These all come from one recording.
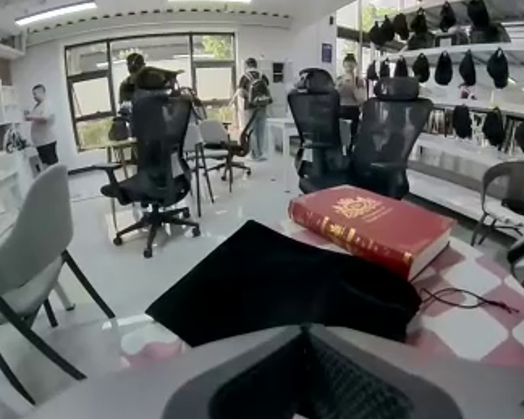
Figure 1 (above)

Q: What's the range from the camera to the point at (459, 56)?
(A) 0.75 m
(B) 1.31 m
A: B
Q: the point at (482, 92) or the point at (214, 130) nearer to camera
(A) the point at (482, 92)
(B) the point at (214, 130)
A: A
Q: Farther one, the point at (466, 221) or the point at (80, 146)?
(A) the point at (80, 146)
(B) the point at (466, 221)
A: A
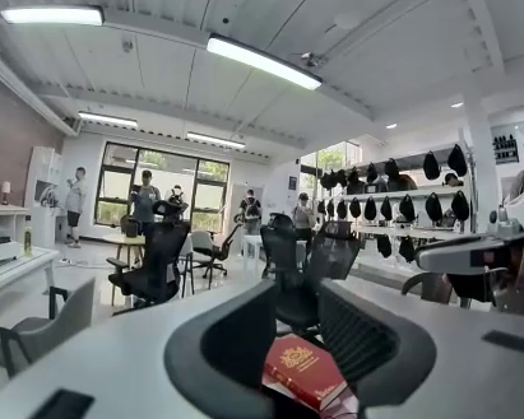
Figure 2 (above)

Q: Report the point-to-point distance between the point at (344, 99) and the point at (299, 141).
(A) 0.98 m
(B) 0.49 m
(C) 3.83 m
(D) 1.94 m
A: D
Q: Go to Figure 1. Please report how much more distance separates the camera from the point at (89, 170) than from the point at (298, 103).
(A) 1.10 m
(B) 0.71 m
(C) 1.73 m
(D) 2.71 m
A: D
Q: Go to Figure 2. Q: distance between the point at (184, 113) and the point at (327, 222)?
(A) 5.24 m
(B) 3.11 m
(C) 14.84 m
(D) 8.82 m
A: B
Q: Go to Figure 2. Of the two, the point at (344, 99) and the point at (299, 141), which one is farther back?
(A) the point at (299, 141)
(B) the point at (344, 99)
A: A
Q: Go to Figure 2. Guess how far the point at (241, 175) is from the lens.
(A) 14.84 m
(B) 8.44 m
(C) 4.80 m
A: C
